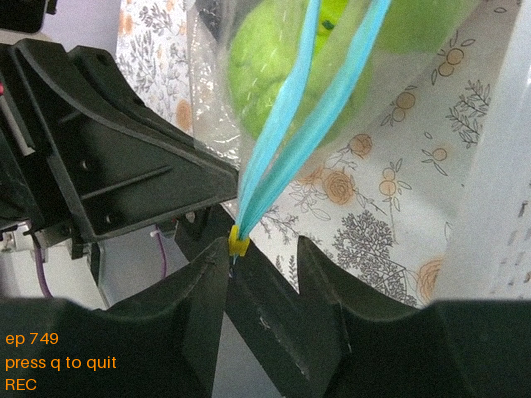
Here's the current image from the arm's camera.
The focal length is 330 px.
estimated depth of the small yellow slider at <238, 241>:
5.6 inches
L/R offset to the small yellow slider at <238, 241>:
0.4 inches to the left
